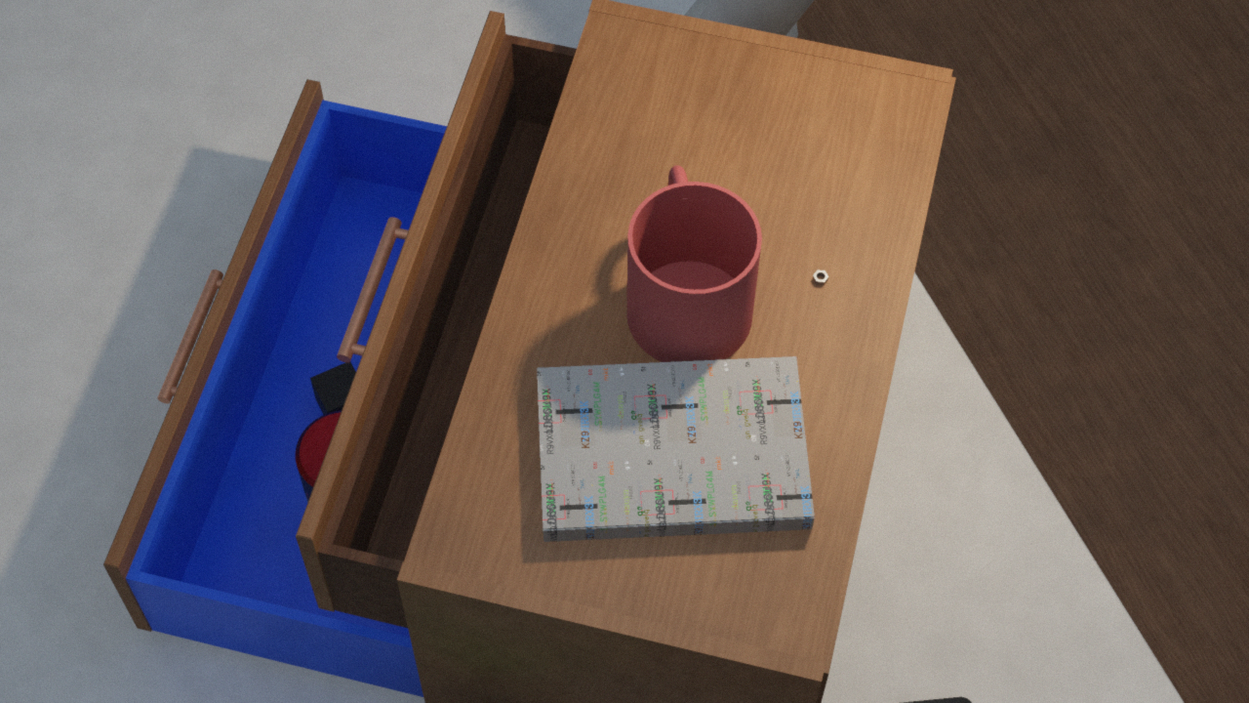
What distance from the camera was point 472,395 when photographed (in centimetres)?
137.7

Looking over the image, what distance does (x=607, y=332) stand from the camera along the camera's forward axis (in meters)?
1.404

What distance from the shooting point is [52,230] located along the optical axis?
1800 mm

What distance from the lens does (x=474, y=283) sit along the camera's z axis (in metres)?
1.588

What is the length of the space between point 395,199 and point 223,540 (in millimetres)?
359

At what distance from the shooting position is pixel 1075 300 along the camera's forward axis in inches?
104.21

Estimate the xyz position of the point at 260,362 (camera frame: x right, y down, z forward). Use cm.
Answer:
(-31.0, 1.0, 169.2)

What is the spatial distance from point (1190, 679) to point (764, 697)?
1220 mm

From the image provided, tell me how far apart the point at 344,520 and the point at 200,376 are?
25.5 cm

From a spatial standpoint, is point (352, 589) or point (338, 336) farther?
point (338, 336)

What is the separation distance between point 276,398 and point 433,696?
0.338 meters

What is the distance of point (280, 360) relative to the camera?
171.5 cm

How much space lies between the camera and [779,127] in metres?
1.495

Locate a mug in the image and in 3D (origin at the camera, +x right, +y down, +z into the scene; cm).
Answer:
[692,256], at (4.9, -6.8, 142.4)

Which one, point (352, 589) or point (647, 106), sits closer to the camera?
point (352, 589)

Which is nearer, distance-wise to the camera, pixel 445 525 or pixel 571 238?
pixel 445 525

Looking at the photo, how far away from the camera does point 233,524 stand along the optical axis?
1637 millimetres

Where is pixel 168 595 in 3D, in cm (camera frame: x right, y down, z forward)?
(-34.7, 18.5, 151.1)
